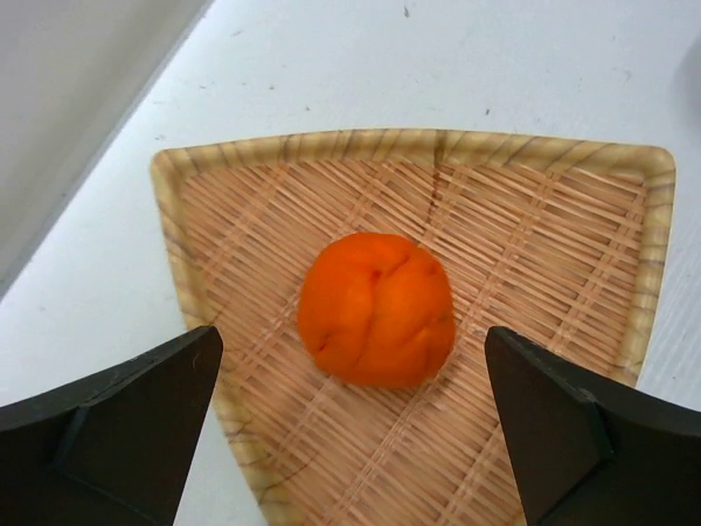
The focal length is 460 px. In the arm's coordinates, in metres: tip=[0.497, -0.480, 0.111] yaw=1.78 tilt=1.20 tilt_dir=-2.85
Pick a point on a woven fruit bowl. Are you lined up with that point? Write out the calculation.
Woven fruit bowl: pixel (561, 234)
Spot straight below the gripper: (368, 350)
Gap right in the picture ≈ 0.083 m
Gap up in the picture ≈ 0.055 m
Picture right, in the arm's axes = (cos(yaw), sin(yaw)) = (cos(1.78), sin(1.78)) = (-0.208, 0.978)
Picture up, in the arm's axes = (-sin(yaw), cos(yaw)) = (-0.978, -0.208)
Move = gap right × picture right + gap up × picture up = 0.083 × (-0.208, 0.978) + 0.055 × (-0.978, -0.208) = (-0.071, 0.070) m
Target = tip + move = (0.497, -0.480) + (-0.071, 0.070) = (0.426, -0.410) m
Distance to move = √((-0.071)² + 0.070²) = 0.100 m
Lined up (within 0.02 m)? 0.100 ≥ 0.02, so no
